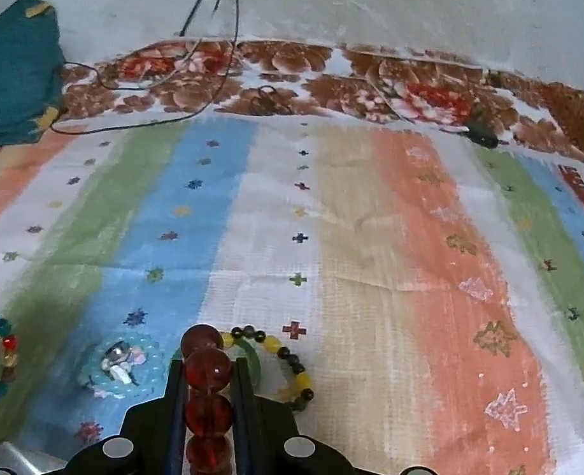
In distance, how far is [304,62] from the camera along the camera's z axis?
33.17 inches

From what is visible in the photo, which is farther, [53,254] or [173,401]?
[53,254]

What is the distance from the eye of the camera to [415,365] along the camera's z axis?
0.973 feet

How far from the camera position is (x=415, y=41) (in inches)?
34.01

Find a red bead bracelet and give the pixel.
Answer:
(209, 411)

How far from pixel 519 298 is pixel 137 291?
39.3cm

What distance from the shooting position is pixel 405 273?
38.0 centimetres

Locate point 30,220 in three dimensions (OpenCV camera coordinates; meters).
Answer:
(-0.338, -0.031, 0.430)

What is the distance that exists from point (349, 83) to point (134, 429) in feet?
2.712

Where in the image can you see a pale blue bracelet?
(121,365)

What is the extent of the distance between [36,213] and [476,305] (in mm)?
537

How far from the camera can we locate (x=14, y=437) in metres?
0.210

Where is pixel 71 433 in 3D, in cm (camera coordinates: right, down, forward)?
(-15.8, 14.3, 22.6)

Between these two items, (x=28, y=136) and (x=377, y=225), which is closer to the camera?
(x=377, y=225)

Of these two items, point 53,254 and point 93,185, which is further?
point 93,185

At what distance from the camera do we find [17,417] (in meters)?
0.224

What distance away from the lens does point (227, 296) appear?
0.346 meters

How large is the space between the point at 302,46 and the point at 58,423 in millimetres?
888

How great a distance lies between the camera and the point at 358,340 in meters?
0.313
